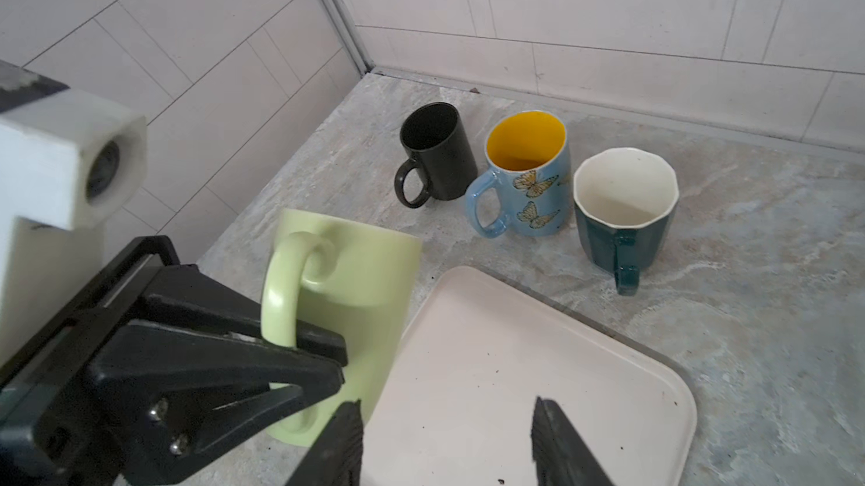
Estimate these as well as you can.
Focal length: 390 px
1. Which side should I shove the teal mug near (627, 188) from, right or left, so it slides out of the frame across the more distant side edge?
right
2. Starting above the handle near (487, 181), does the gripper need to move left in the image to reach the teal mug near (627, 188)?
no
